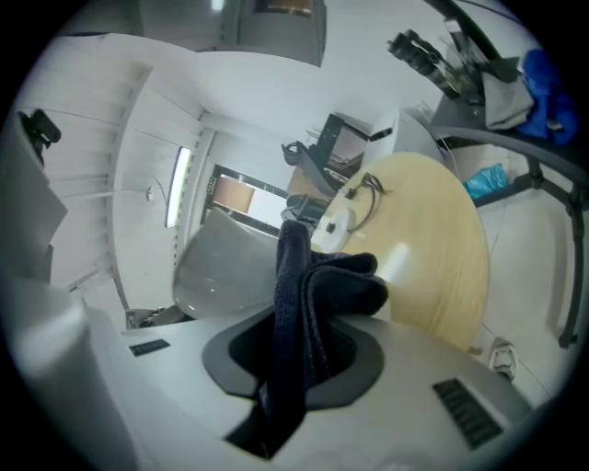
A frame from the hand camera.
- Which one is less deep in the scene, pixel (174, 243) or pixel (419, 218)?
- Pixel (419, 218)
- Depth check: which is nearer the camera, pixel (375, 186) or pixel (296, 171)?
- Pixel (375, 186)
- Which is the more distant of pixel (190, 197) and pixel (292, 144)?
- Pixel (190, 197)
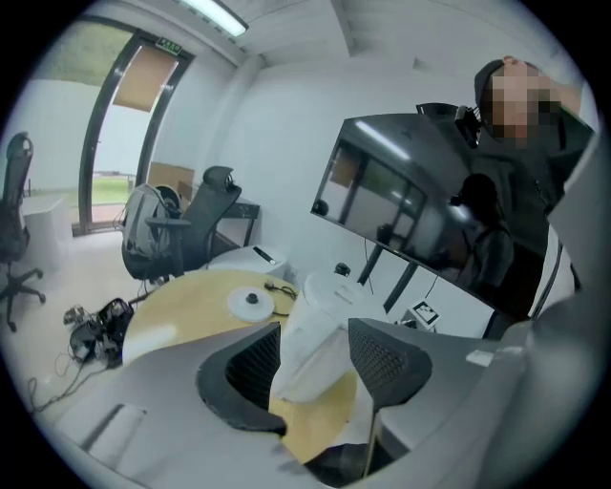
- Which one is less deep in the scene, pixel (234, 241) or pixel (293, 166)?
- Pixel (293, 166)
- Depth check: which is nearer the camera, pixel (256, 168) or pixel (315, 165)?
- Pixel (315, 165)
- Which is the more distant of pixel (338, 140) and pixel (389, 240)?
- Pixel (338, 140)
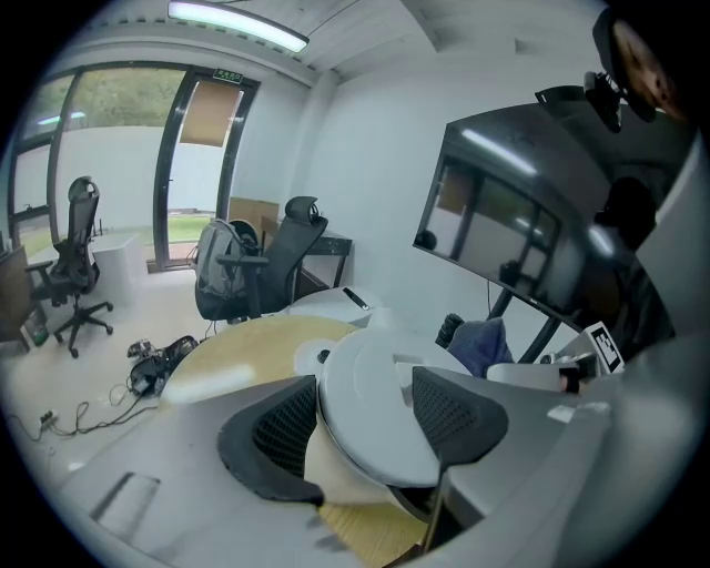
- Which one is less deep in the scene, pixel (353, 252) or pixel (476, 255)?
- Pixel (476, 255)
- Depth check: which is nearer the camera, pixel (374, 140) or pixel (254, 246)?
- Pixel (254, 246)
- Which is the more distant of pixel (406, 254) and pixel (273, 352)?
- Pixel (406, 254)
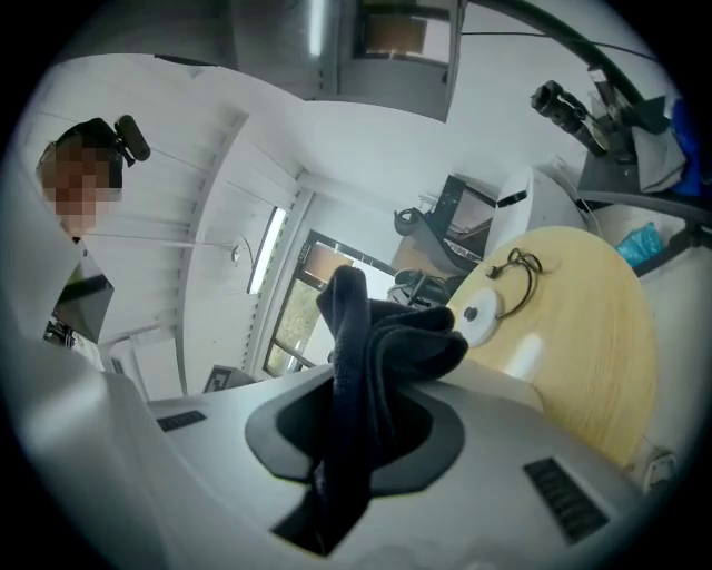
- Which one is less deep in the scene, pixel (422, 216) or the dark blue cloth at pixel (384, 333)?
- The dark blue cloth at pixel (384, 333)
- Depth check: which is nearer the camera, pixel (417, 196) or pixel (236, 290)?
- Pixel (417, 196)
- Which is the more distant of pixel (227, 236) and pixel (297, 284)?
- Pixel (297, 284)
